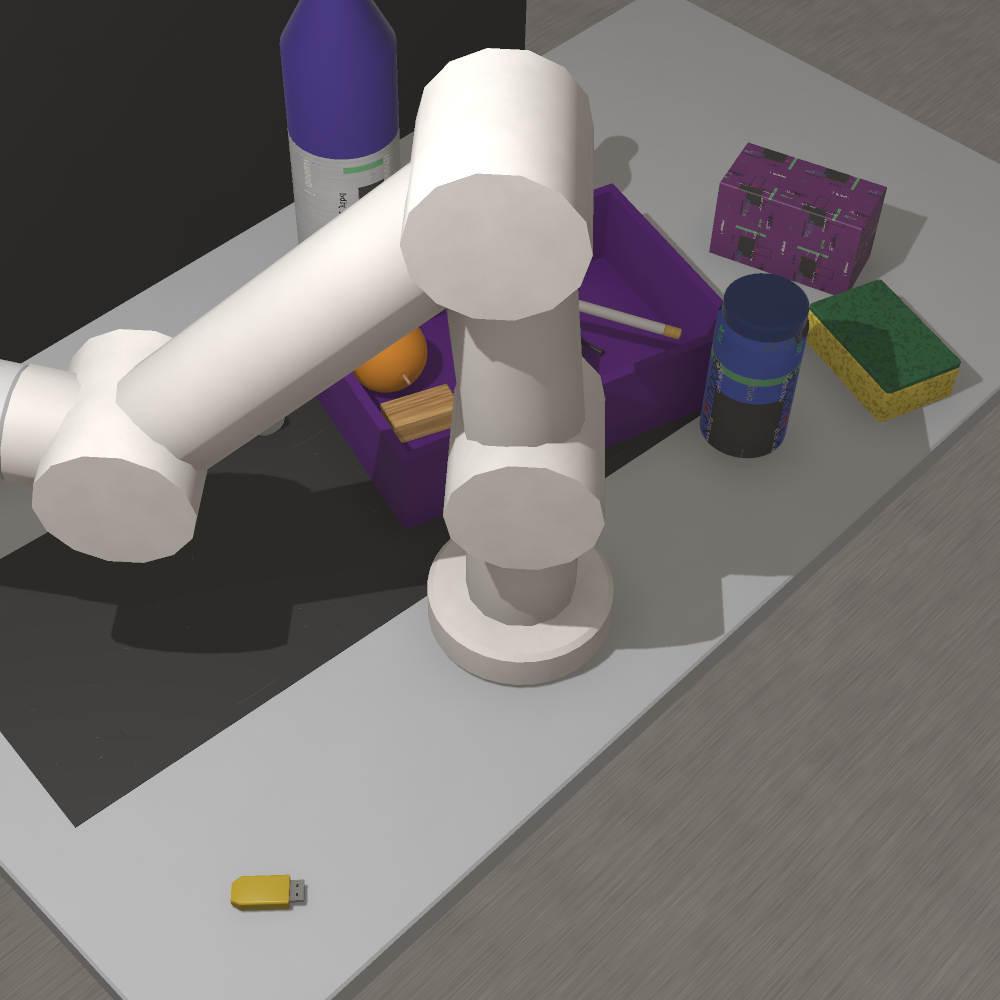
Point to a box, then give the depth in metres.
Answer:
(796, 219), 1.369 metres

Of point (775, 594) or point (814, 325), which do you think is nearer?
point (775, 594)

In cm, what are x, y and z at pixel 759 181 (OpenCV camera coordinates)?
(21.9, -26.9, 138.2)

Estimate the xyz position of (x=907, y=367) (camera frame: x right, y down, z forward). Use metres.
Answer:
(0.323, -0.105, 1.294)

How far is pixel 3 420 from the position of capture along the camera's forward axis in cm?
99.2

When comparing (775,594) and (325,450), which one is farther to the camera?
(325,450)

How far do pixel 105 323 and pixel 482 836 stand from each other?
57.3 centimetres

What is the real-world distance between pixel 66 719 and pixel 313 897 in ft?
0.72

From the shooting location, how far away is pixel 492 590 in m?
1.10

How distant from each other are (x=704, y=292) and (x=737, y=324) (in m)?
0.12

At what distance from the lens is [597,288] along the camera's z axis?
4.594ft

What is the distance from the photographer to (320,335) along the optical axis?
91.5cm

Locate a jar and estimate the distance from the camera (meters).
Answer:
(754, 365), 1.197 meters

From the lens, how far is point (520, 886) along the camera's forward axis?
169.5 cm

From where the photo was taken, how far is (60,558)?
3.938 feet

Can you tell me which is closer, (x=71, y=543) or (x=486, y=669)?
(x=71, y=543)

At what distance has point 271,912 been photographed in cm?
102.1

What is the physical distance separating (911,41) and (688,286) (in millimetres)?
1612

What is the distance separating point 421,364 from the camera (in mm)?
1289
